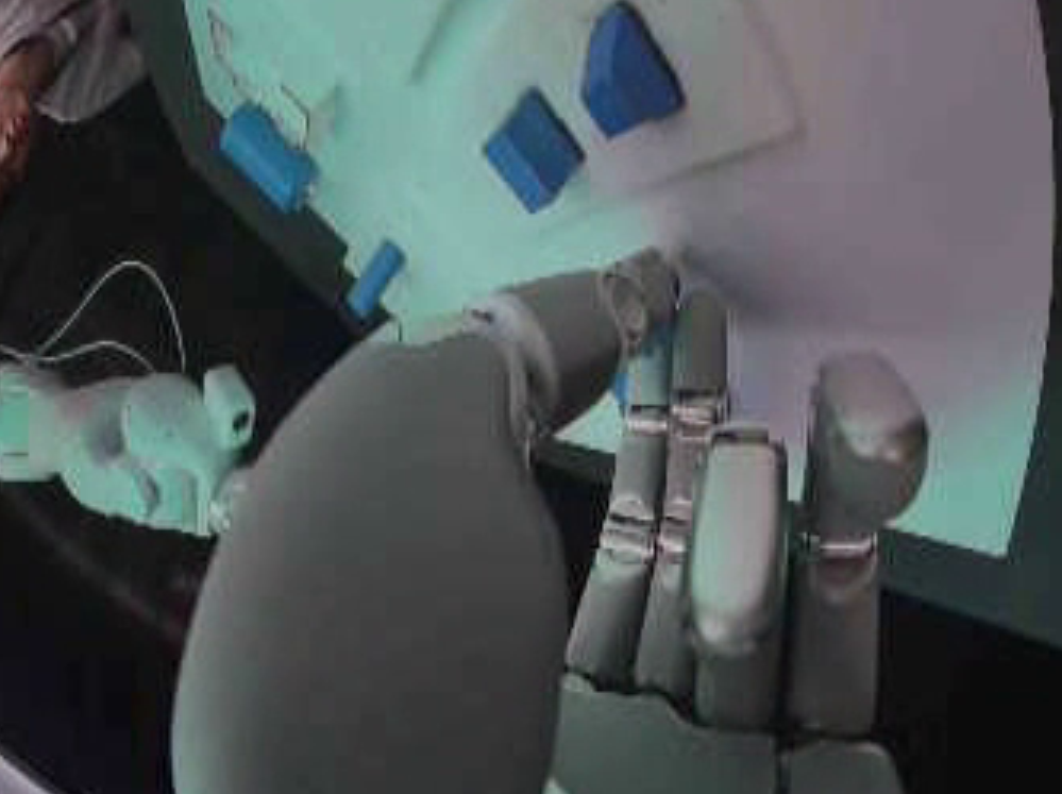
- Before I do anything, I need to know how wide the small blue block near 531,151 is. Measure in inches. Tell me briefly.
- 0.8 inches
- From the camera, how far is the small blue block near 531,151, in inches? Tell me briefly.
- Depth: 4.0 inches.
